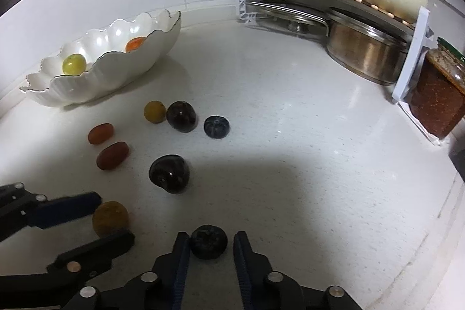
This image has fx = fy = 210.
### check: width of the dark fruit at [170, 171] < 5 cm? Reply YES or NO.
YES

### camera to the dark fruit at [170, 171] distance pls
13.7 cm

